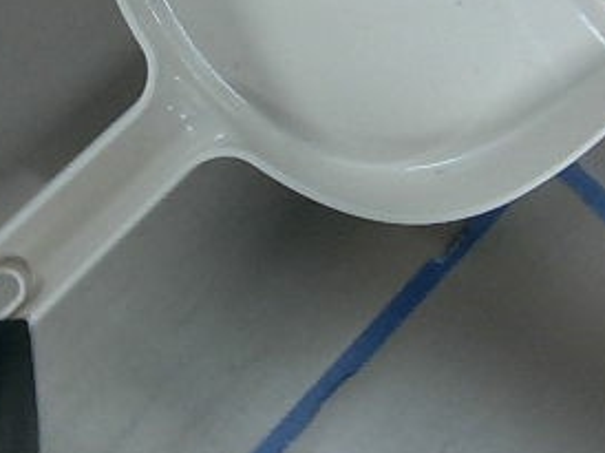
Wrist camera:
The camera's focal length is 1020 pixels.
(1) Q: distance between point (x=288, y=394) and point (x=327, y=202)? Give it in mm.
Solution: about 84 mm
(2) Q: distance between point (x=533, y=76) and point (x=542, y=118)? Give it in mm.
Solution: about 18 mm
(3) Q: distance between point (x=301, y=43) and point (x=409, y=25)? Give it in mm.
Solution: about 45 mm
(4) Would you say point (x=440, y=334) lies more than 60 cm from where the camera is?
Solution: no
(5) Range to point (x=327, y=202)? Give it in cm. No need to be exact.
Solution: about 39 cm
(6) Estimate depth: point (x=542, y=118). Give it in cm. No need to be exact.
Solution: about 41 cm
